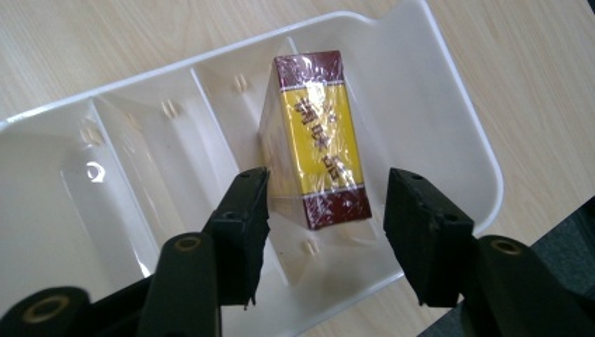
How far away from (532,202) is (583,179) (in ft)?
0.20

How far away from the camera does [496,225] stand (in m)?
0.26

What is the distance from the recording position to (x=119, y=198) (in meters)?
0.20

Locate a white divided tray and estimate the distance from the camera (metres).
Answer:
(449,120), 0.164 metres

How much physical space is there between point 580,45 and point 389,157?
231 mm

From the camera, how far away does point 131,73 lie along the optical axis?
8.22 inches

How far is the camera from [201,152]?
0.686 ft

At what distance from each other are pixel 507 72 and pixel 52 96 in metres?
0.36

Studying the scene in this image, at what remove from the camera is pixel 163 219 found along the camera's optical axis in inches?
7.93

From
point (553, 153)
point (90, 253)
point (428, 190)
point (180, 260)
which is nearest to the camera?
point (180, 260)

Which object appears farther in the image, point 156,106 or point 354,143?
point 156,106

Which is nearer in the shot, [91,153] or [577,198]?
[91,153]

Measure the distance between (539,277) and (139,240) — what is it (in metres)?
0.20

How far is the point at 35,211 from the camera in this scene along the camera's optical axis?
17.5 cm

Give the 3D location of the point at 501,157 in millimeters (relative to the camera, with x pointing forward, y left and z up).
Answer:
(261, -176, 9)

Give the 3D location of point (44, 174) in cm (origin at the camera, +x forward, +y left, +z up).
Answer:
(17.8, 14.9, -0.4)

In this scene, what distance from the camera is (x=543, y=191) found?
267 millimetres

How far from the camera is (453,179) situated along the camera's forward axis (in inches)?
7.01
